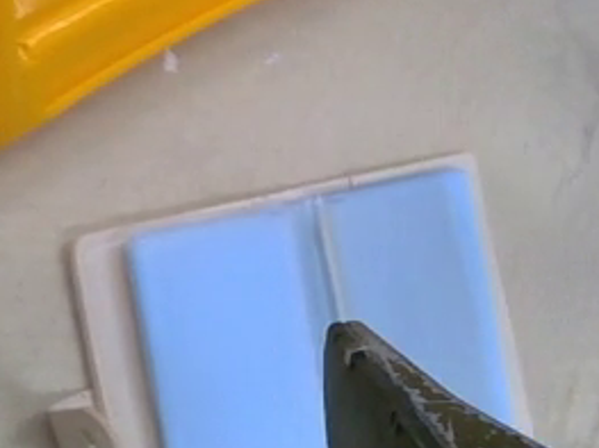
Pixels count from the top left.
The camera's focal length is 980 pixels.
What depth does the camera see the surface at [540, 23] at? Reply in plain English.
The surface at [540, 23] lies at roughly 15.3 in from the camera.
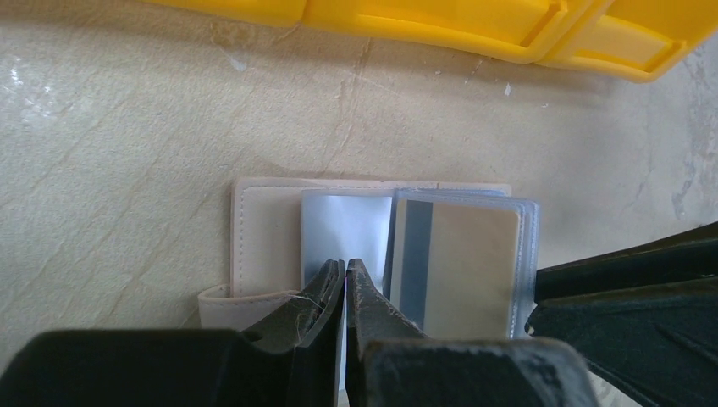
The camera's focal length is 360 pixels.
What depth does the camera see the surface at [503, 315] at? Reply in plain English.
The surface at [503, 315] lies at roughly 5.6 in from the camera.
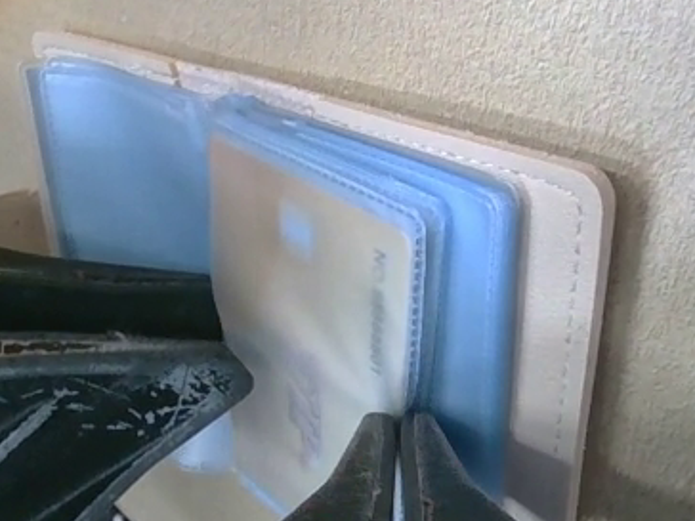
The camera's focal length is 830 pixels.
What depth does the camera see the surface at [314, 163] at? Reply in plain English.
The surface at [314, 163] lies at roughly 5.8 in from the camera.
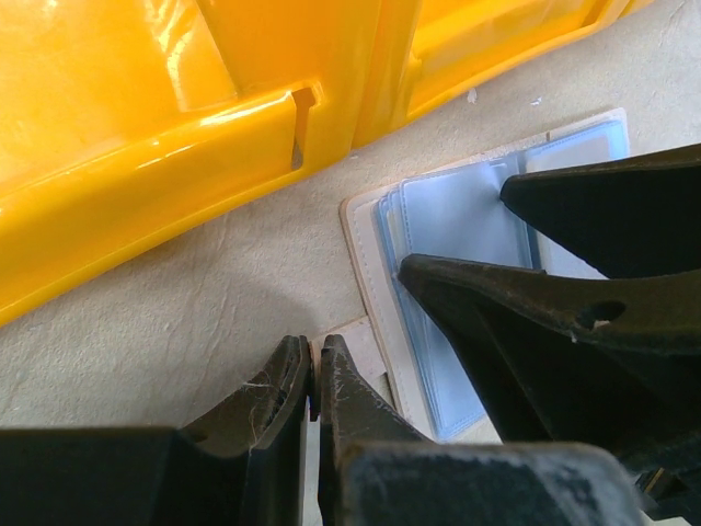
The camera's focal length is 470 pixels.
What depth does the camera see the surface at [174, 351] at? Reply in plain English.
The surface at [174, 351] lies at roughly 5.3 in from the camera.
